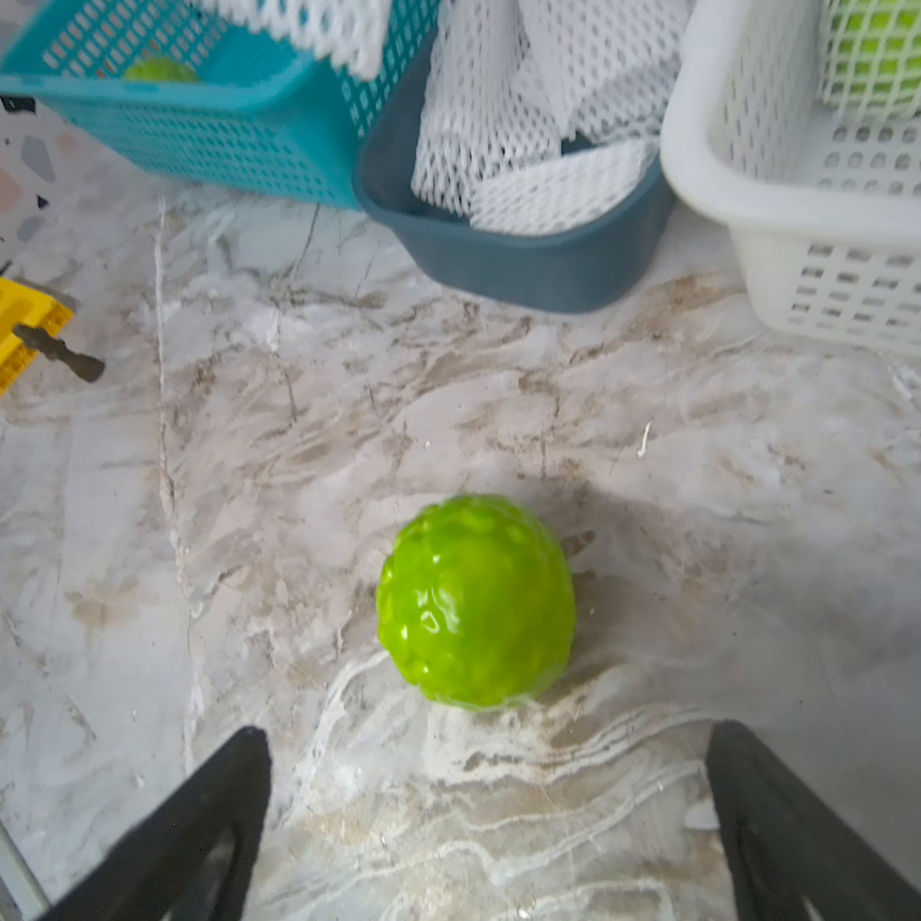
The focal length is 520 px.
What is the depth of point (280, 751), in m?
0.24
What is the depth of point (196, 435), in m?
0.33
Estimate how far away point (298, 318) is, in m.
0.34
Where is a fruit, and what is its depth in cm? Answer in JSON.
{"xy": [477, 612], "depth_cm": 16.6}
